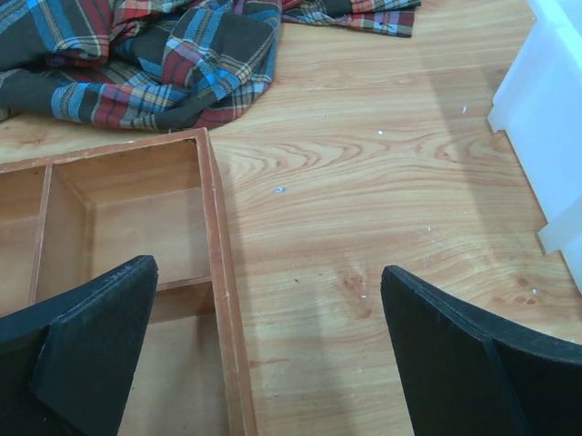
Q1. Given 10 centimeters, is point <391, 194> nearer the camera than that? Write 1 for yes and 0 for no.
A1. 0

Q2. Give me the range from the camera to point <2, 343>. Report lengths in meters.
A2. 0.065 meters

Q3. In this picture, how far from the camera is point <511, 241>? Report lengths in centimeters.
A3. 23.3 centimeters

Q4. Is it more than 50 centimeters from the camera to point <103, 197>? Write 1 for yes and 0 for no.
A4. 0

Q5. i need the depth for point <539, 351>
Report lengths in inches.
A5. 2.9 inches

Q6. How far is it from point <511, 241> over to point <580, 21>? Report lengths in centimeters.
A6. 13.3 centimeters

